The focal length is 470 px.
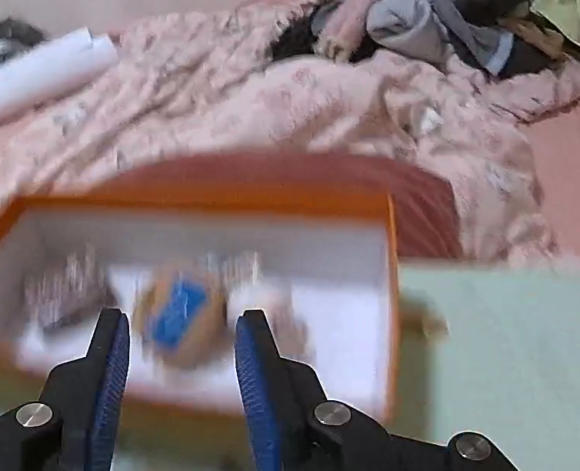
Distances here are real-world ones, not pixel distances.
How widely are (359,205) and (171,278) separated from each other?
110mm

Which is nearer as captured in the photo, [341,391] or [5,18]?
[341,391]

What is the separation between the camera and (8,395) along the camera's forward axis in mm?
212

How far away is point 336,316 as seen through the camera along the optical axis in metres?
0.271

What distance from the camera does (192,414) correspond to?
0.554 ft

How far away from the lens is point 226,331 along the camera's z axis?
25.0 cm

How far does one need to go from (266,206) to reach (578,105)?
84.8 centimetres

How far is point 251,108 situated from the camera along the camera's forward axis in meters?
0.580

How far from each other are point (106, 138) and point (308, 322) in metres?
0.640

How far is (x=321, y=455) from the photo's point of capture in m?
0.075

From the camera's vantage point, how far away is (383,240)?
261 mm

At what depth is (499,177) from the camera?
1.638 ft

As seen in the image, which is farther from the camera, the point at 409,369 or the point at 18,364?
the point at 409,369

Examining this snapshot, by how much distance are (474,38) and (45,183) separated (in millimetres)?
804

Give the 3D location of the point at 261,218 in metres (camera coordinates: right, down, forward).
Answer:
(-0.016, -0.009, 0.266)

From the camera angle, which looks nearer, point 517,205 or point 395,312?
point 395,312

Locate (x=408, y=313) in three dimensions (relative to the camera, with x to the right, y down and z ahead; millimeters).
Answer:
(71, 46, 275)
